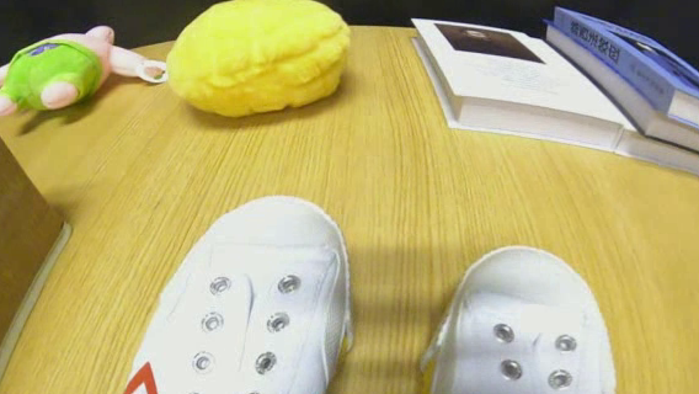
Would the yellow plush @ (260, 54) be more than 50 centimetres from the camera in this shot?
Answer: nope
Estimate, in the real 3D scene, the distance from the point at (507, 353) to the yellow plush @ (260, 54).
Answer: The yellow plush @ (260, 54) lies at a distance from the point at (507, 353) of about 26.2 centimetres.
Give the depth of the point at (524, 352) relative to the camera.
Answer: The point at (524, 352) has a depth from the camera of 13.3 centimetres.
